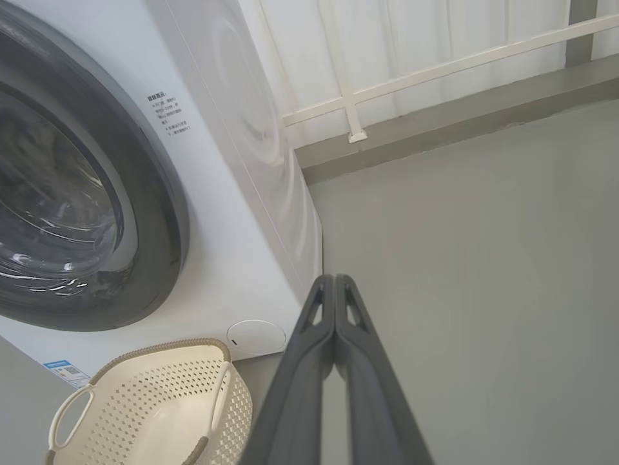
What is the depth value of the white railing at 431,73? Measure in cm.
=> Roughly 97 centimeters
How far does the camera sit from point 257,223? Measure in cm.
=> Roughly 42 centimeters
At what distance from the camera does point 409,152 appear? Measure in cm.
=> Roughly 102 centimeters
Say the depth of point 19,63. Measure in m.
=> Roughly 0.29 meters
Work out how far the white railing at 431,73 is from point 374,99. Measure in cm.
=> Roughly 20 centimeters
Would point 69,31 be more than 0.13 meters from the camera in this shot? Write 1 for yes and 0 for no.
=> 1
